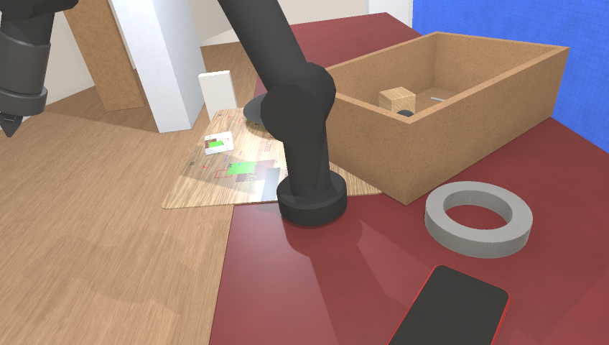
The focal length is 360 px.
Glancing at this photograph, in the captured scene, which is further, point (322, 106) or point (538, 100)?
point (538, 100)

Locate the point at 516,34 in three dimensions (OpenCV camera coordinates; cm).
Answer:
(54.6, -35.4, 93.6)

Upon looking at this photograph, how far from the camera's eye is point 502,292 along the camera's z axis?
352 mm

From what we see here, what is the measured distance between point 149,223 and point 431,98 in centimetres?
138.5

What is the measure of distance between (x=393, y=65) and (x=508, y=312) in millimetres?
514

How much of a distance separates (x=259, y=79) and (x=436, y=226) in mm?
756

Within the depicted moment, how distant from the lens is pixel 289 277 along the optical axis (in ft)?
1.34

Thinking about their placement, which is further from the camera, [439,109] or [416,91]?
[416,91]

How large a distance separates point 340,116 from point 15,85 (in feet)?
1.53

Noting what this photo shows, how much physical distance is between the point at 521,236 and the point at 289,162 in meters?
0.27

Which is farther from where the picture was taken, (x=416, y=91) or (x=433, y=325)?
(x=416, y=91)

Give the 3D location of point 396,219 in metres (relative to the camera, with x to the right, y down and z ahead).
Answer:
(0.119, 0.061, 0.471)

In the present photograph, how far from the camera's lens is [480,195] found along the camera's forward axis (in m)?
0.47

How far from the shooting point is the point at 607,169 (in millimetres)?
509

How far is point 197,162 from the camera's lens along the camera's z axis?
657 millimetres

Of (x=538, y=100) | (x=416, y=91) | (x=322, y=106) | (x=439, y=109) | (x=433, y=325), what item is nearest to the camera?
(x=433, y=325)

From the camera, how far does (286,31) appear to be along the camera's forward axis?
38.1 centimetres

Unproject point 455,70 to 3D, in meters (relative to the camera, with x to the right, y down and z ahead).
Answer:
(0.317, -0.214, 0.763)

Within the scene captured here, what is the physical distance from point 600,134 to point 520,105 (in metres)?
0.28

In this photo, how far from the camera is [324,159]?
17.82 inches

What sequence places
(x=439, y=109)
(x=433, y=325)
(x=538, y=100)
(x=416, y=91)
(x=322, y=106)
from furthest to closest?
(x=416, y=91) > (x=538, y=100) > (x=439, y=109) > (x=322, y=106) > (x=433, y=325)

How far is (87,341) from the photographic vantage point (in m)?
1.18

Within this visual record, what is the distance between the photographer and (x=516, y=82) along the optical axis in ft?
1.75
